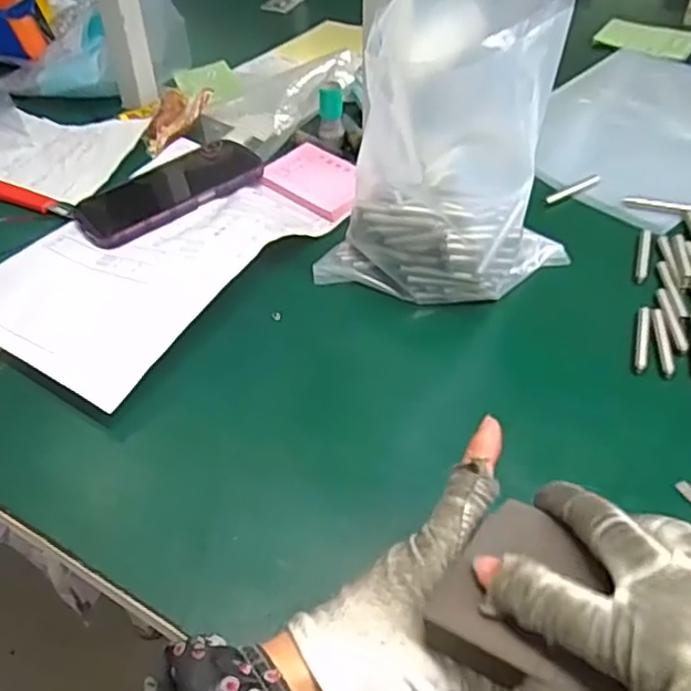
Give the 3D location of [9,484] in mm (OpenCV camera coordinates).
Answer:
(-211, 87, 407)

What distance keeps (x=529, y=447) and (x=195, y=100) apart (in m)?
0.470

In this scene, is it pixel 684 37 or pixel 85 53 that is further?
pixel 684 37

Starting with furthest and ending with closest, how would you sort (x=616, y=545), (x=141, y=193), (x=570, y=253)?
(x=141, y=193)
(x=570, y=253)
(x=616, y=545)

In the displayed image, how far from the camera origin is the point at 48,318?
1.718ft

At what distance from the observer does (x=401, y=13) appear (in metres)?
0.471

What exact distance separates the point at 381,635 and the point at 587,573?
3.36 inches

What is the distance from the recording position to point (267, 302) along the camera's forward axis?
51.6 centimetres

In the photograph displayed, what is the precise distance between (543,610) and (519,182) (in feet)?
1.025

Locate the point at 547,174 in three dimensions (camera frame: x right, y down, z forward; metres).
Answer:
(0.173, -0.151, 0.640)

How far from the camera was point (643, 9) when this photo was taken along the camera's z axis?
96.3cm

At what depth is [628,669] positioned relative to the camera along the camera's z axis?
23.3cm

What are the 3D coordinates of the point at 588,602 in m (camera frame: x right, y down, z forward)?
(0.082, 0.089, 0.252)

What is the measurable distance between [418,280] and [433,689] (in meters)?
0.295

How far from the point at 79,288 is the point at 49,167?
0.761 ft

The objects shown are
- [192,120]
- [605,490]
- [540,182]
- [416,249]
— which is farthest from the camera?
[192,120]

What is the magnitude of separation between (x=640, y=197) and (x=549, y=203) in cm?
7.3

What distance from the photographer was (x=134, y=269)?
54.4cm

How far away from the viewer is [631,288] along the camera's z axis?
53.7 cm

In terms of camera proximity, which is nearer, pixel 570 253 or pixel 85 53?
pixel 570 253

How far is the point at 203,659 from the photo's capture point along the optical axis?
286mm

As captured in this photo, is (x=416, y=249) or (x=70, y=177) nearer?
(x=416, y=249)

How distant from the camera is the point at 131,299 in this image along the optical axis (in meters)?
0.523
